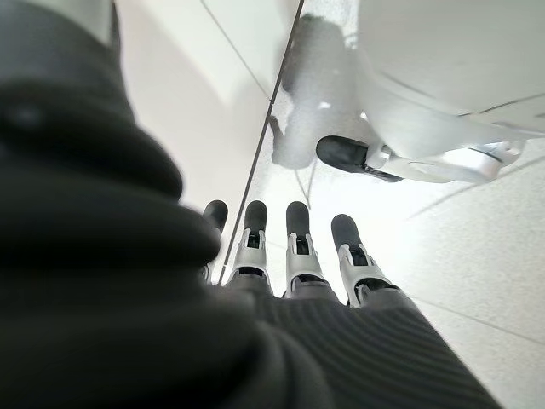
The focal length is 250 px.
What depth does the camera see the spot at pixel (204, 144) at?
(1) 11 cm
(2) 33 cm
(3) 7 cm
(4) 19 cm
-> (2)
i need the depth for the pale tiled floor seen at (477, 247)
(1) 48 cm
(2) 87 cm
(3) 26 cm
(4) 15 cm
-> (1)
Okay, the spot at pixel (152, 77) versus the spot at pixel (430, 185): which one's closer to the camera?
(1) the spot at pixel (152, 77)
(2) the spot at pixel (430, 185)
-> (1)
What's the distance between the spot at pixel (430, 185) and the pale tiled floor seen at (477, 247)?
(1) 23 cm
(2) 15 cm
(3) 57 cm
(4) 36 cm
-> (2)
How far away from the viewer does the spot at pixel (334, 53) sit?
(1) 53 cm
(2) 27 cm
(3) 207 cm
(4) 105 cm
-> (1)
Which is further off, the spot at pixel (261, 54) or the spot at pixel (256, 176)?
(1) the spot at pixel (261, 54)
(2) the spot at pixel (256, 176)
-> (2)
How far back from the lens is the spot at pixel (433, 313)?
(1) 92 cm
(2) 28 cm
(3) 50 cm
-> (3)
